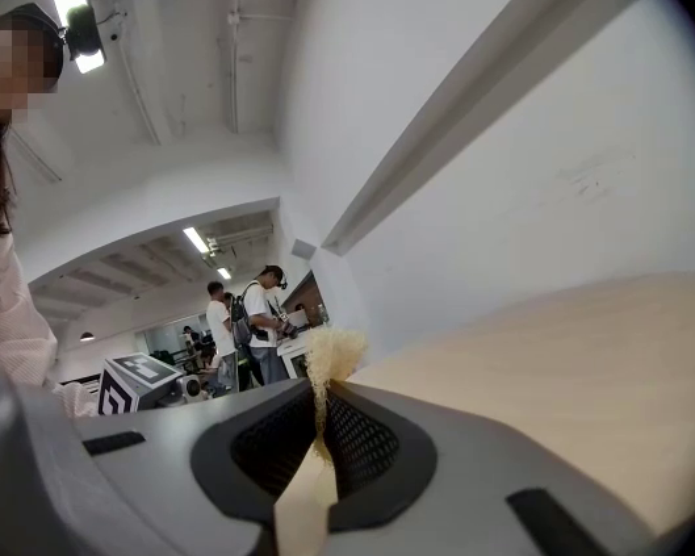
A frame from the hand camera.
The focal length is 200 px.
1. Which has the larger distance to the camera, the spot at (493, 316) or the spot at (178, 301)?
the spot at (178, 301)
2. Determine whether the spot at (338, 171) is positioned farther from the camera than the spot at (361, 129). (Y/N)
Y
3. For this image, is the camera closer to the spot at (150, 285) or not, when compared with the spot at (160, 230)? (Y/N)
N
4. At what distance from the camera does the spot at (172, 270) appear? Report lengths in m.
3.63m
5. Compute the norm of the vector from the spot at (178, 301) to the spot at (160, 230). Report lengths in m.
3.33m
